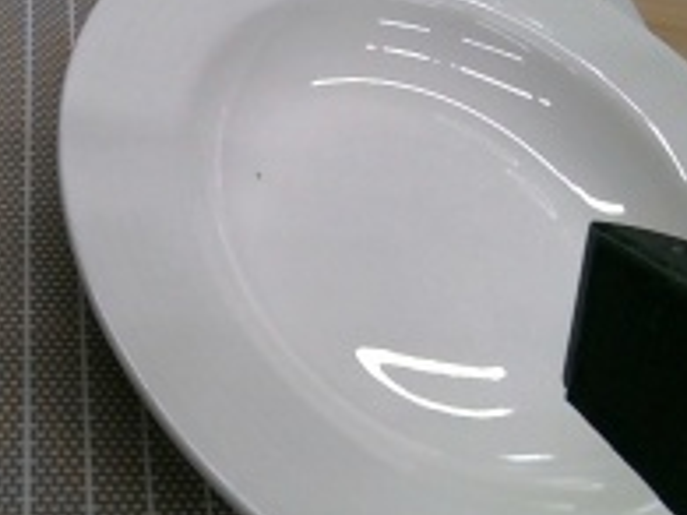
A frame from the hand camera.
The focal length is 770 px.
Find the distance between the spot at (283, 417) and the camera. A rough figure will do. 15 cm.
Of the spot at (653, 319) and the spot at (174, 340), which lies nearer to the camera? The spot at (653, 319).
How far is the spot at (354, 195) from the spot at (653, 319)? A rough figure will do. 14 cm.
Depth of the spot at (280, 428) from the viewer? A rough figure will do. 14 cm.
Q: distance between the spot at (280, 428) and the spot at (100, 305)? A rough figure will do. 4 cm.
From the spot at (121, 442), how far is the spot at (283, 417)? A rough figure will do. 4 cm.
